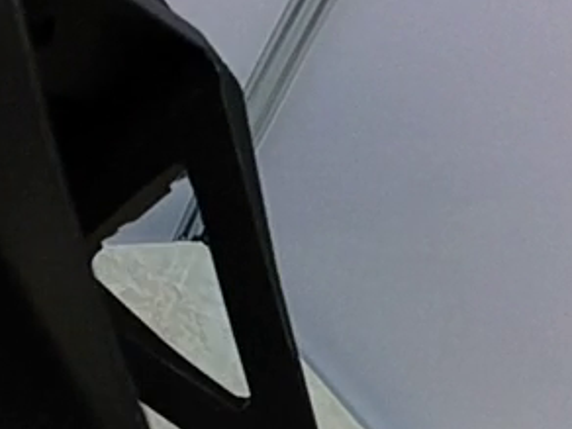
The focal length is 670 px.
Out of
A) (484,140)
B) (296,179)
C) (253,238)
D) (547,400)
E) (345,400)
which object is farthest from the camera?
(296,179)

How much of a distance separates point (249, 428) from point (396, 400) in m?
0.50

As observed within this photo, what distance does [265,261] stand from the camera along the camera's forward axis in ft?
0.40

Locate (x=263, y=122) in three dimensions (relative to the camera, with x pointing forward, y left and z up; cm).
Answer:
(71.5, 2.5, 9.9)

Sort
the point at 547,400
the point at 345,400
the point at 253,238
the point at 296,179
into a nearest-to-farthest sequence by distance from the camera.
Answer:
1. the point at 253,238
2. the point at 547,400
3. the point at 345,400
4. the point at 296,179

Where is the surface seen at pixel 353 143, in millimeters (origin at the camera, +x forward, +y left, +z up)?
(636, -64, 68)

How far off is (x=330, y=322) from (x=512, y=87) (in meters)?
0.29

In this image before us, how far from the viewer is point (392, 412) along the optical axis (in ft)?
1.96

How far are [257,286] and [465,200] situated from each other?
0.46 m

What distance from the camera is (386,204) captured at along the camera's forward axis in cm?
60.9

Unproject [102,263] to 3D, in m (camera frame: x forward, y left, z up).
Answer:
(0.620, 0.175, -0.045)

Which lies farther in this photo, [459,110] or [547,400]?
[459,110]

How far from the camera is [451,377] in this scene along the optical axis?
0.56 meters

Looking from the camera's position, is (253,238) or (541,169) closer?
(253,238)

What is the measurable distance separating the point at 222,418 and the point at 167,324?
477 millimetres

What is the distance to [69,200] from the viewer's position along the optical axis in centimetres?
5.5

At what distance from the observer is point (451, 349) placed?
558mm

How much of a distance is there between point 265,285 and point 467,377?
471 millimetres

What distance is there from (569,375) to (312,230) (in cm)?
29.3

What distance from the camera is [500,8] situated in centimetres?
53.1

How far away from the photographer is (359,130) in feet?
2.07

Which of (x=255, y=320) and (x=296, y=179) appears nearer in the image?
(x=255, y=320)

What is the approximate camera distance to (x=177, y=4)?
1.933 feet
